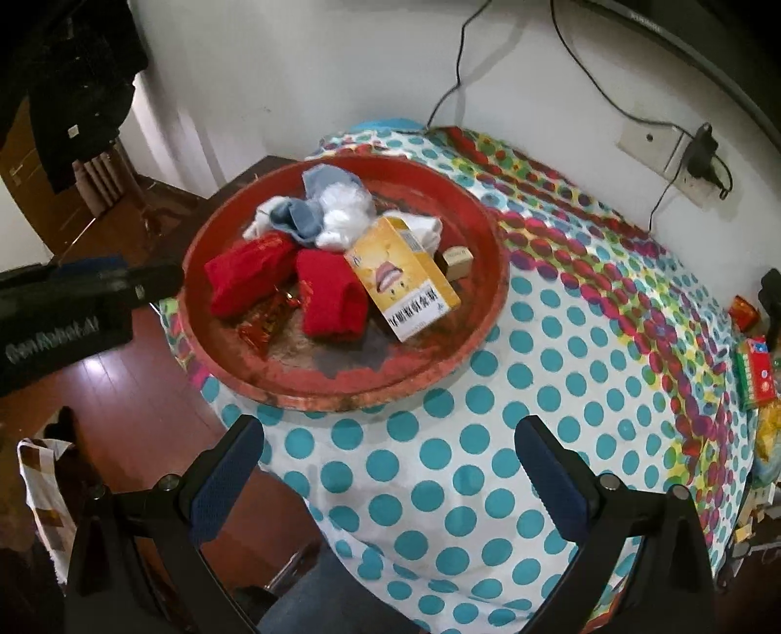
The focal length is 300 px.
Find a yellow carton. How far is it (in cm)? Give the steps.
Pixel: (410, 291)
Opposite edges: (369, 229), (431, 322)
Size in pixels = sqrt((431 - 369)^2 + (322 - 229)^2) = 112 px
Physical size: about 8.5 cm
Distance from the camera = focal length * physical size / size in pixels = 300 * 8.5 / 112 = 22.8 cm
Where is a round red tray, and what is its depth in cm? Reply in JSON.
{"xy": [305, 375], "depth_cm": 24.2}
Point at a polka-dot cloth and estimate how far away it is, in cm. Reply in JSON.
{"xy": [419, 491], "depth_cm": 19.9}
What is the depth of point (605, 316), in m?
0.274
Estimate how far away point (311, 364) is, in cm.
24.7
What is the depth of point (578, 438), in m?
0.213
